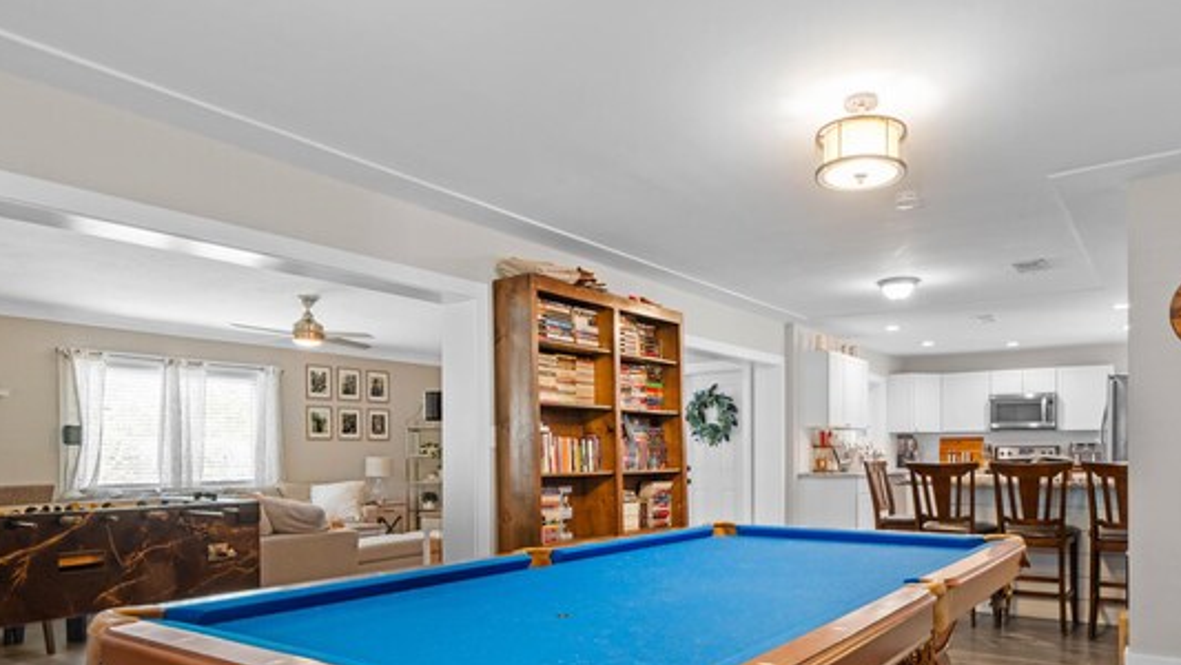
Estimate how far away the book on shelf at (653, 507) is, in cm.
488.1
